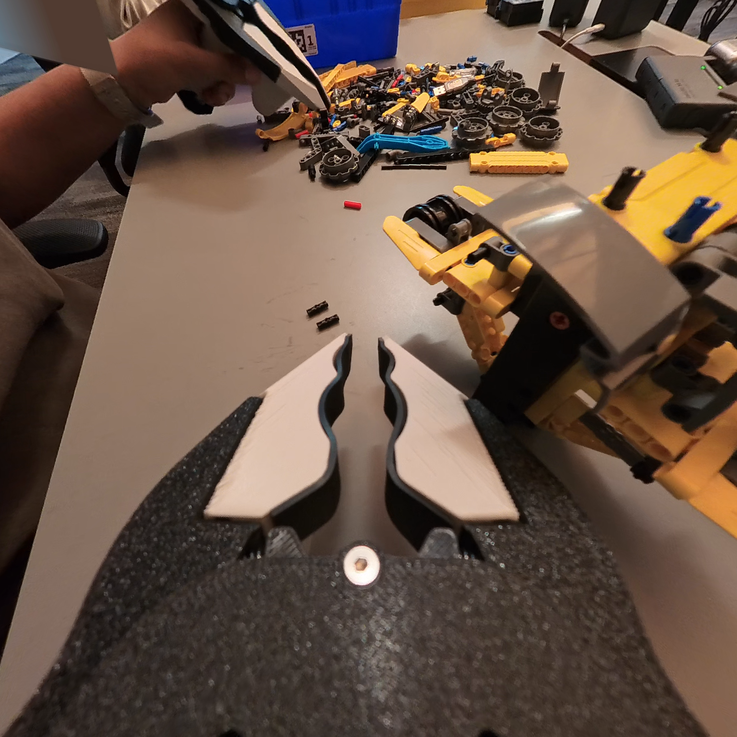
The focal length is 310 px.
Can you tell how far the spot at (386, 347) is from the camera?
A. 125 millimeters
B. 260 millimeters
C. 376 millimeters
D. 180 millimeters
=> A
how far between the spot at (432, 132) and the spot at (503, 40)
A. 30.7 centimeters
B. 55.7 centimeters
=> A
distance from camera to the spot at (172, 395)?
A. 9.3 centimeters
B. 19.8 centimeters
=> B
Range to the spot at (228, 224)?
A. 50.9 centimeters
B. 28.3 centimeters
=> B
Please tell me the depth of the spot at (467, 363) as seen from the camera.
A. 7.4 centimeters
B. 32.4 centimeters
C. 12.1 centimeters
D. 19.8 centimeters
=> D
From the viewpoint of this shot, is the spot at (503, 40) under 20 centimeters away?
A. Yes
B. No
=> B
